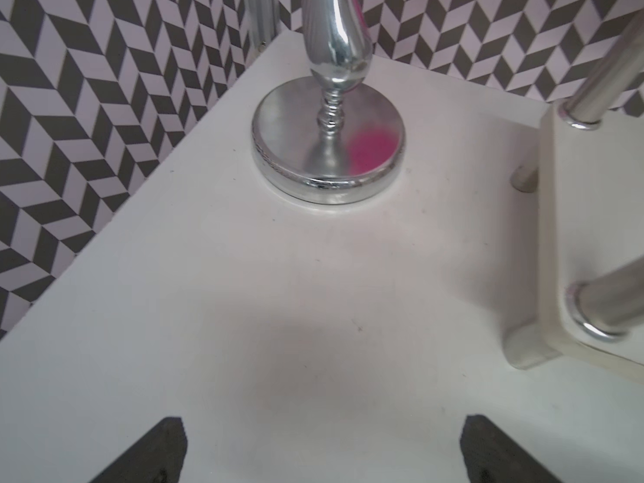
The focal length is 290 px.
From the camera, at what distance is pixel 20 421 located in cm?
16.8

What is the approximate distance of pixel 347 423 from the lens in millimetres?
177

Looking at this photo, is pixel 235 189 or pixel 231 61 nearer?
pixel 235 189

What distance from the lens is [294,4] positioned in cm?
41.2

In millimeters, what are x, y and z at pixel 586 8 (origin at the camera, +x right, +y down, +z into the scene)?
(270, -224, 325)

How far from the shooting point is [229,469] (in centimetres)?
16.0

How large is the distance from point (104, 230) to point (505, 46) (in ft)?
1.550

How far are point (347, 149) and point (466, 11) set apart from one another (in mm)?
236

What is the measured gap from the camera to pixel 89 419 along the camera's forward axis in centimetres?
16.9

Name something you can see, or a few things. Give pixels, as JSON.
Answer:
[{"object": "silver wire stand", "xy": [328, 160]}]

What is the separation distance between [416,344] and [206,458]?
5.96 inches

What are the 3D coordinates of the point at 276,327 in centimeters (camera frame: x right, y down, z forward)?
(-3.2, 5.9, 20.6)

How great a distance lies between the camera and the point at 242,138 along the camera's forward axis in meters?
0.319

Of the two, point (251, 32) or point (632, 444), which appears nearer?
point (632, 444)

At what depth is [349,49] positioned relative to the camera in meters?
0.219

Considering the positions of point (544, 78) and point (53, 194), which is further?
point (544, 78)

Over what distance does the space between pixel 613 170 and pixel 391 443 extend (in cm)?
23.6

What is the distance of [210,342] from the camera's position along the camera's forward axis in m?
0.198
